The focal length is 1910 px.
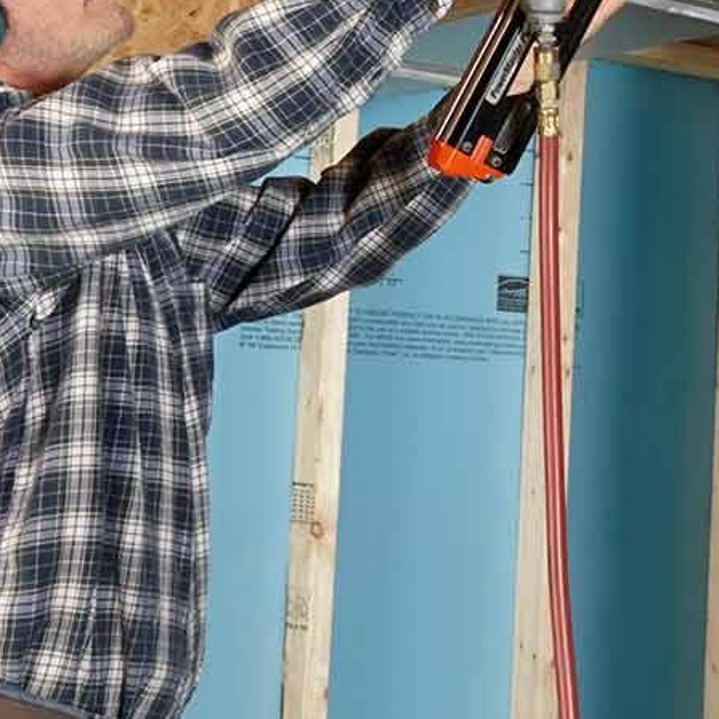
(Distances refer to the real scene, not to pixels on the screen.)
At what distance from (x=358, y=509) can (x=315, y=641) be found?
348 mm

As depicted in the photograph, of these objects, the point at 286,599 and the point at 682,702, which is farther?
the point at 682,702

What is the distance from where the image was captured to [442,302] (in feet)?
12.0

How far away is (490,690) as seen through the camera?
3716 millimetres

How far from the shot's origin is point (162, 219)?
1713 millimetres

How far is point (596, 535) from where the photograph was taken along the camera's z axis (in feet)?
12.8

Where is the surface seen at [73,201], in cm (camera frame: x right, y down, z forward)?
(-25, -14, 170)

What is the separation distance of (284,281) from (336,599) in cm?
154

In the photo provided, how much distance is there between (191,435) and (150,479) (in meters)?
0.08

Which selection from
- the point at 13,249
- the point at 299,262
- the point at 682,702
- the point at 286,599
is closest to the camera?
the point at 13,249

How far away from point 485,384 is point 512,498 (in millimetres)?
228

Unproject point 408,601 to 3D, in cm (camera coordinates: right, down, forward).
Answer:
(9, 46, 365)

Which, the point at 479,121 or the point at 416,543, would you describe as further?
the point at 416,543

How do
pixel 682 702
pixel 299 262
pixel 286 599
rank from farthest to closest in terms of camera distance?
pixel 682 702 → pixel 286 599 → pixel 299 262

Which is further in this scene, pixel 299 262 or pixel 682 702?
pixel 682 702

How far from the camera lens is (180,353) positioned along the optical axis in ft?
6.42

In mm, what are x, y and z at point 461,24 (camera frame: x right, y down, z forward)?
(142, -469, 2655)

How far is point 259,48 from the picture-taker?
5.38ft

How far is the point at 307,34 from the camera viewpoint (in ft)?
5.36

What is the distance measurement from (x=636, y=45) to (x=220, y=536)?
1.27 meters

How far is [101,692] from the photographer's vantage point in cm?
180

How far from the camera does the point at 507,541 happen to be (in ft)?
12.2

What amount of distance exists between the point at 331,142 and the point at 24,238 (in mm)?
1501
